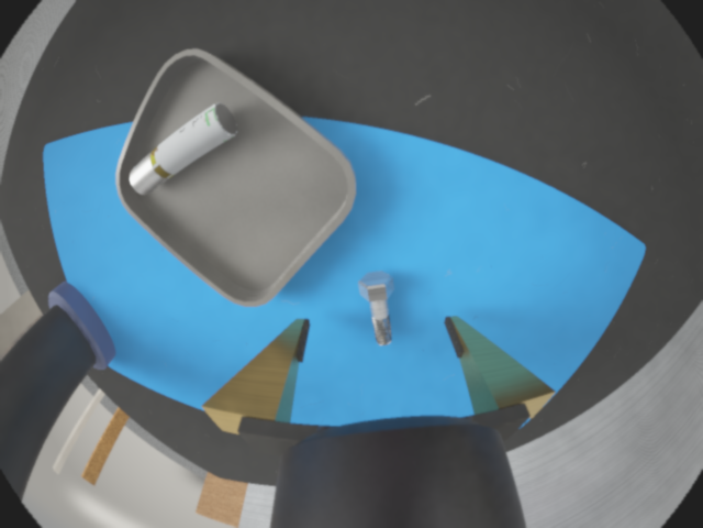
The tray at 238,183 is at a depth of 8.8 centimeters.
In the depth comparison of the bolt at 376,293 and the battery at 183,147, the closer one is the battery.
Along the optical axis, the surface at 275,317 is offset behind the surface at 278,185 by 3.2 centimeters.
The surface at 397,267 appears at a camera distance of 10.7 centimeters.
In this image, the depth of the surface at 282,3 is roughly 5.8 centimeters.
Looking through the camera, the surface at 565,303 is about 11.5 centimeters away.
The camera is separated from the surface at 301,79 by 7.4 centimeters.
